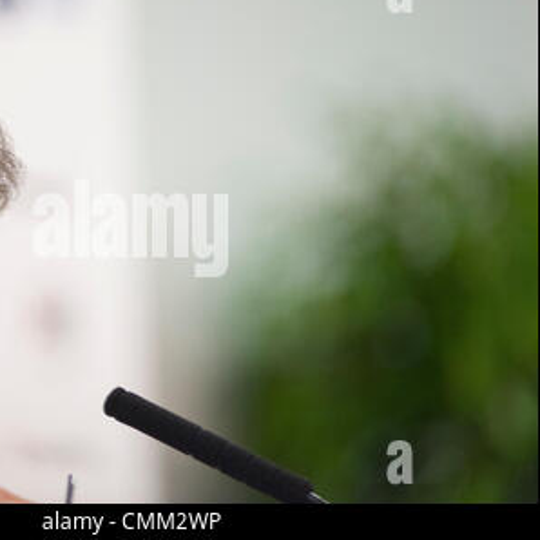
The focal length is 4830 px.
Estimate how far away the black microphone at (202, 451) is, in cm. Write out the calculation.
Opposite edges: (105, 396), (322, 503)
Actual span across the line of sight: about 12.7 cm
Span in pixels = sqrt((322 - 105)^2 + (503 - 396)^2) = 242 px
Distance = focal length * actual span / span in pixels = 4830 * 12.7 / 242 = 253.5 cm
